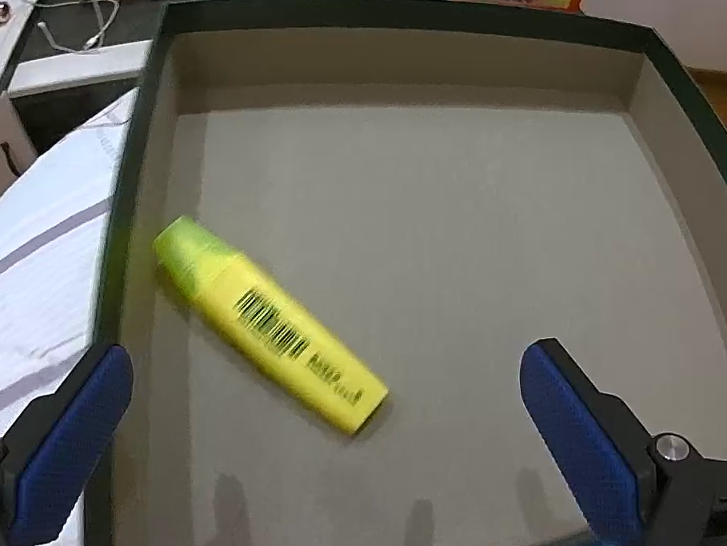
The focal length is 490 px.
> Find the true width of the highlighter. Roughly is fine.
1 in
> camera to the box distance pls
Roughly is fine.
8 in
